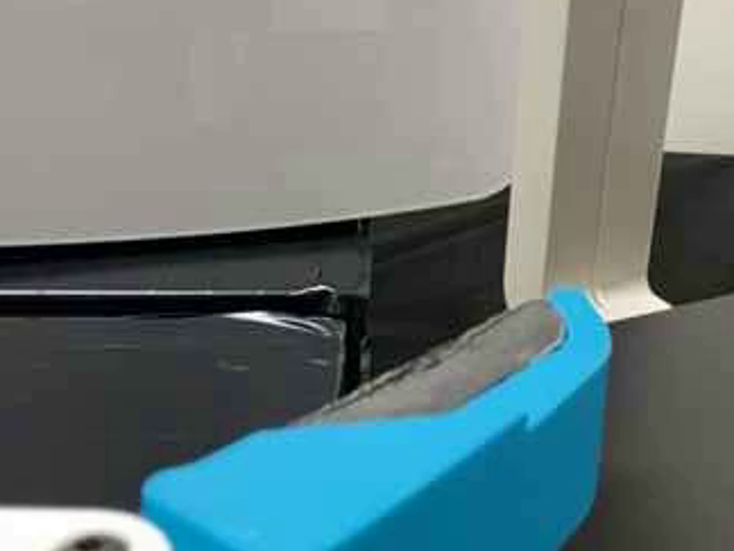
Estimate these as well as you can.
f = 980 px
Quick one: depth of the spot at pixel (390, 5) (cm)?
33.8 cm from the camera.
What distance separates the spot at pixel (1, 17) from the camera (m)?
0.318 m.
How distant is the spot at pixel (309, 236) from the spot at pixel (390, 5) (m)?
Around 0.099 m.
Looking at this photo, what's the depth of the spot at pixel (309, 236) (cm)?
Looks like 38.9 cm.
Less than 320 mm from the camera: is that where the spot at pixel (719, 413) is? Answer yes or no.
yes
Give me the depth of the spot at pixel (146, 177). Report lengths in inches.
Somewhere near 13.9 in.
